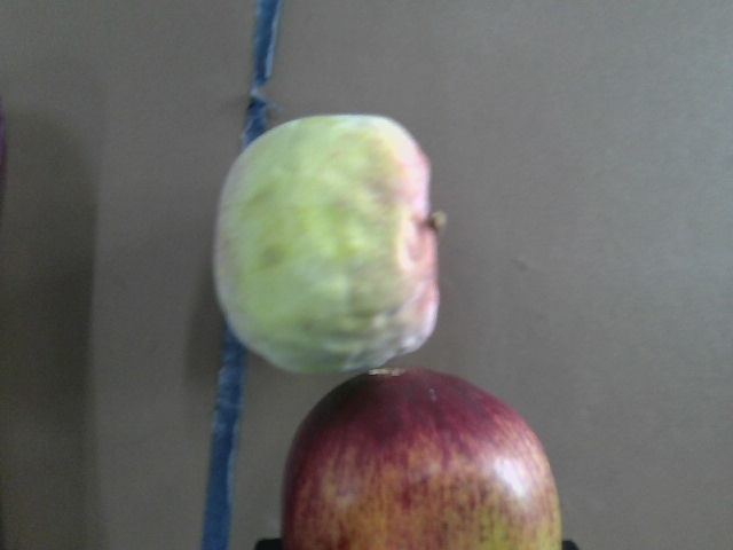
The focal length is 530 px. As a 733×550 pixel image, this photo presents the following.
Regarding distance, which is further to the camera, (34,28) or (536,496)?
(34,28)

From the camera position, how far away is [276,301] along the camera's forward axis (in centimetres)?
13.5

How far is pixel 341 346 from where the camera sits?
14.1 centimetres

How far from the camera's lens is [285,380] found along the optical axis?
0.198 m

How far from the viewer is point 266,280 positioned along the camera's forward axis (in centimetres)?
13.5

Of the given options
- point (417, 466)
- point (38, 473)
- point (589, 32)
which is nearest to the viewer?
point (417, 466)

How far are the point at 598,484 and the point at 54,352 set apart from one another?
0.692 feet

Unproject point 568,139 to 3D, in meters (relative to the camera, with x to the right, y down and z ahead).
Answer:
(0.079, -0.053, 0.210)

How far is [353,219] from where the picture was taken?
5.33 inches

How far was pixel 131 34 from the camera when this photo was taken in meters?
0.201

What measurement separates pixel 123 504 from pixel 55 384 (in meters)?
0.050

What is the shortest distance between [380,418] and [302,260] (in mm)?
44

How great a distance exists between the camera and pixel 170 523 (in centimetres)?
19.3

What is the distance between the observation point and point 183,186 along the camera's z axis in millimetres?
200

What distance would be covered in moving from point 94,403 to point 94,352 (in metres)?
0.019

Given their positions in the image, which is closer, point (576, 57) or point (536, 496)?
point (536, 496)

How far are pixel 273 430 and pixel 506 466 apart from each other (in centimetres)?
9.9

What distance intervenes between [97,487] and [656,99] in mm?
262

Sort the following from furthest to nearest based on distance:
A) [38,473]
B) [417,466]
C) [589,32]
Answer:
[589,32] → [38,473] → [417,466]

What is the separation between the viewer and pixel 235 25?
20.4 centimetres

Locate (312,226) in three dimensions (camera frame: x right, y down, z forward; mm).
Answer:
(-14, -12, 134)

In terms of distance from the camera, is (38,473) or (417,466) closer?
(417,466)

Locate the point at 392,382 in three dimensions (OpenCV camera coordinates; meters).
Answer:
(0.007, 0.030, 0.146)
